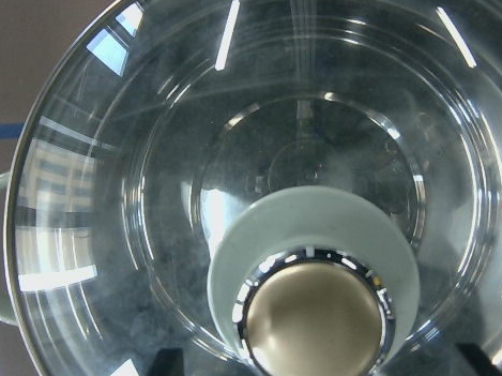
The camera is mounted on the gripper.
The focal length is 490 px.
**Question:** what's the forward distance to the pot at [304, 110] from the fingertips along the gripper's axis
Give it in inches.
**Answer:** Still 5.0 inches.

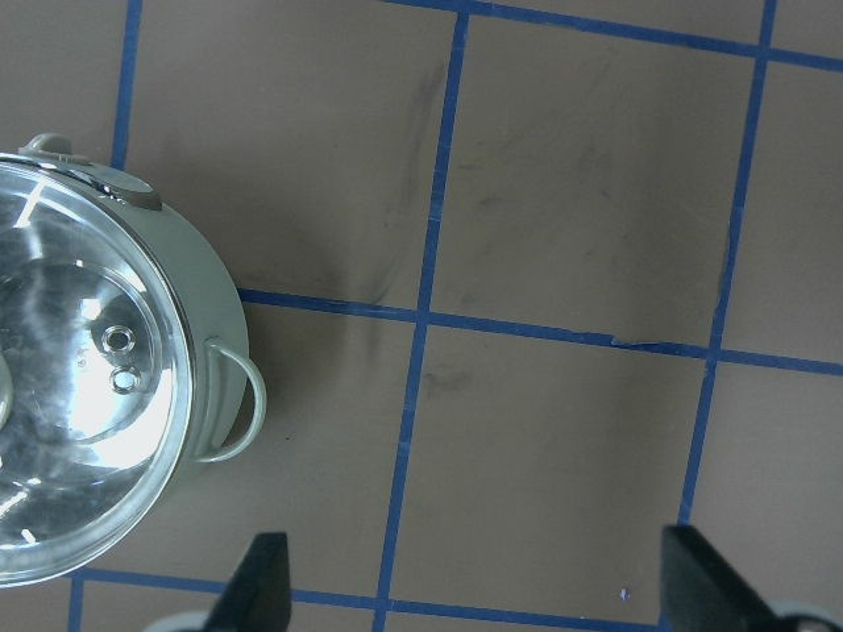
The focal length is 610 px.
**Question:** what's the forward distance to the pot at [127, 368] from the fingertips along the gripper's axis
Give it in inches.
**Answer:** Still 9.4 inches.

